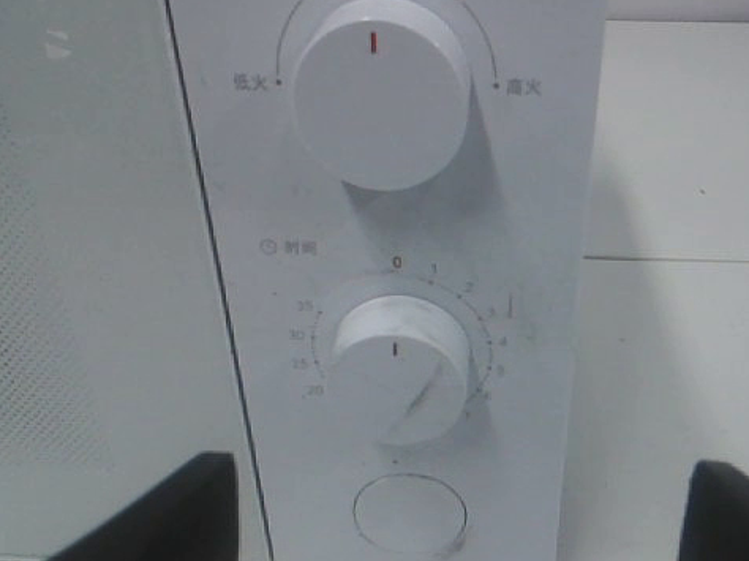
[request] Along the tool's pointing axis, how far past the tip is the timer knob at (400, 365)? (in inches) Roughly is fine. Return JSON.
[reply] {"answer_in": 3}
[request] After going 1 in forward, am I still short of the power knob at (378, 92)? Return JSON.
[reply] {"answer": true}
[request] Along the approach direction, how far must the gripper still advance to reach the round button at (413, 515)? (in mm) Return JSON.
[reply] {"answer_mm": 106}
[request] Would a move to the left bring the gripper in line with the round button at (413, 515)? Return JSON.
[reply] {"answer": true}
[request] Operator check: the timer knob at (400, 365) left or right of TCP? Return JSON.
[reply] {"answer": "left"}
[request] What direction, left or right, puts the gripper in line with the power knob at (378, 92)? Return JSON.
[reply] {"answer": "left"}
